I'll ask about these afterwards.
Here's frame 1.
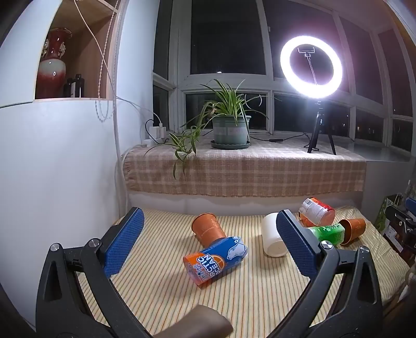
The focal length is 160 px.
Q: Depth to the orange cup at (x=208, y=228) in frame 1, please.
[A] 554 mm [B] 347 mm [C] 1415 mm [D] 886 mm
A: [B] 347 mm
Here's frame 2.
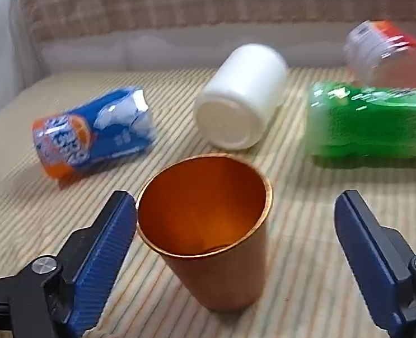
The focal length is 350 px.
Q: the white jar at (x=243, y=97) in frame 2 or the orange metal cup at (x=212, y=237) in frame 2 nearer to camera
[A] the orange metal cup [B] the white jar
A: [A] the orange metal cup
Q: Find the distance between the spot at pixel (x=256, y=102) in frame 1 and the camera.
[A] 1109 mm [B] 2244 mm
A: [A] 1109 mm
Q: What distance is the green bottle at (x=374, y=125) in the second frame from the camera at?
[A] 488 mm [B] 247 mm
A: [B] 247 mm
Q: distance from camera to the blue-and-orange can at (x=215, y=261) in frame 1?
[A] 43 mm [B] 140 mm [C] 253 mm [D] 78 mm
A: [C] 253 mm
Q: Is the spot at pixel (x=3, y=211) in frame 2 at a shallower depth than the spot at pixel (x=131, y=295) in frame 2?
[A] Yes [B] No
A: [B] No
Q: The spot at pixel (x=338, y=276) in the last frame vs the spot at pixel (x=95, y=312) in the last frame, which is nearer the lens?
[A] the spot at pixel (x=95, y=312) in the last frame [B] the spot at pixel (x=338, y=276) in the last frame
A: [A] the spot at pixel (x=95, y=312) in the last frame
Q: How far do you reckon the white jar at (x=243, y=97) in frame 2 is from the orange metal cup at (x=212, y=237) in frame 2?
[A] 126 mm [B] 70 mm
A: [A] 126 mm
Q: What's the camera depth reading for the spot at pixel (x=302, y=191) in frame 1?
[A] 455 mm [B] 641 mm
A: [A] 455 mm
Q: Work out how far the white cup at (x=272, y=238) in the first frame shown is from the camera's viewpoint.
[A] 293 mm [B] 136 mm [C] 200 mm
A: [A] 293 mm
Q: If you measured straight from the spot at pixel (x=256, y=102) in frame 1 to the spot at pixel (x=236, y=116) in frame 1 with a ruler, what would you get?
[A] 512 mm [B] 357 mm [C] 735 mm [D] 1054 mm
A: [C] 735 mm
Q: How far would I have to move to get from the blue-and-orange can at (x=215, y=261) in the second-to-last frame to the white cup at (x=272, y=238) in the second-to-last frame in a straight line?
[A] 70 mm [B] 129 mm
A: [B] 129 mm
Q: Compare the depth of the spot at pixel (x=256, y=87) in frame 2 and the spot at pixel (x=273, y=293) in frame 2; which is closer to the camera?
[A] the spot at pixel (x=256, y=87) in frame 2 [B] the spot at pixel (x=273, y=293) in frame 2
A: [B] the spot at pixel (x=273, y=293) in frame 2
